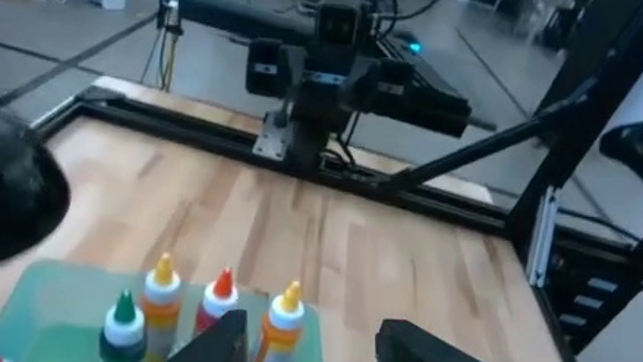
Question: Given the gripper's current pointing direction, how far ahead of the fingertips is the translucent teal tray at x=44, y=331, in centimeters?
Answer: approximately 27.7 cm

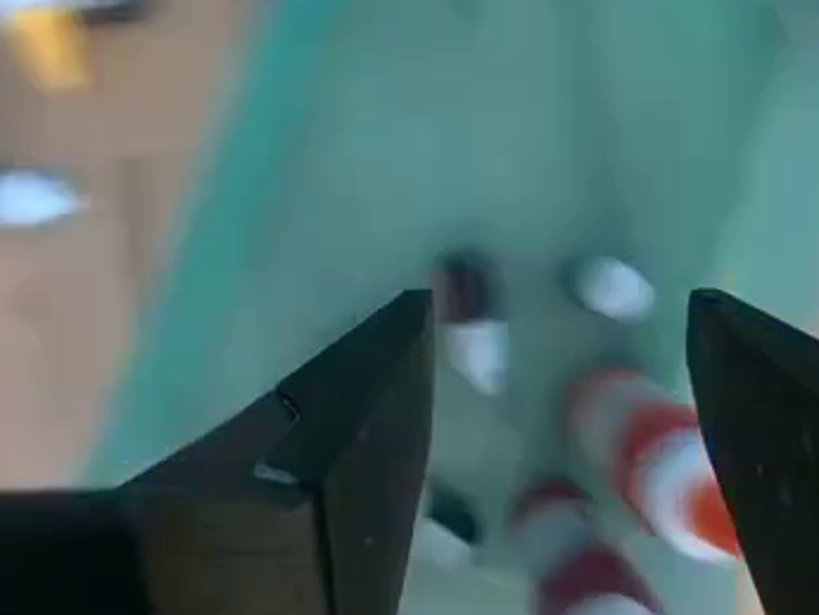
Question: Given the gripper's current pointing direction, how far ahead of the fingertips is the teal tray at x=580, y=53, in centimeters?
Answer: approximately 19.4 cm

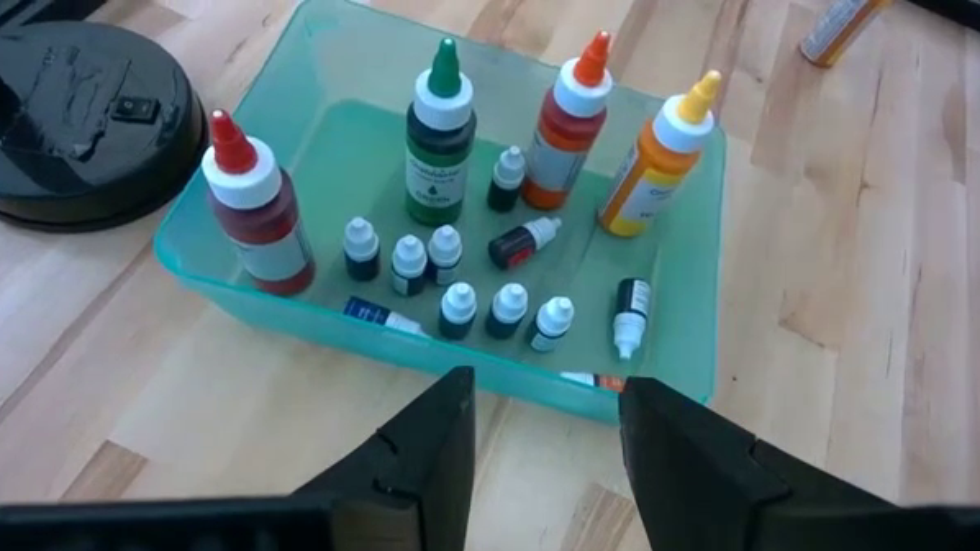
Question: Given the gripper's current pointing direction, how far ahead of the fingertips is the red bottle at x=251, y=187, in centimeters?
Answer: approximately 11.4 cm

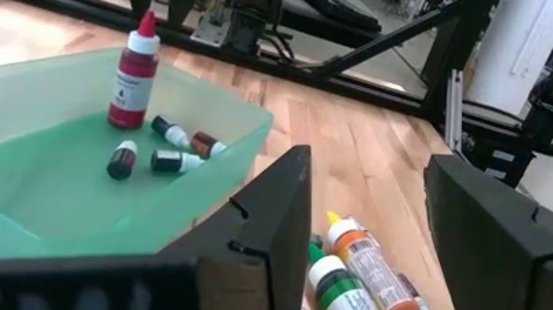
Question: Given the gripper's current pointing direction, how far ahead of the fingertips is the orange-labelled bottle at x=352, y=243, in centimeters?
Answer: approximately 17.7 cm

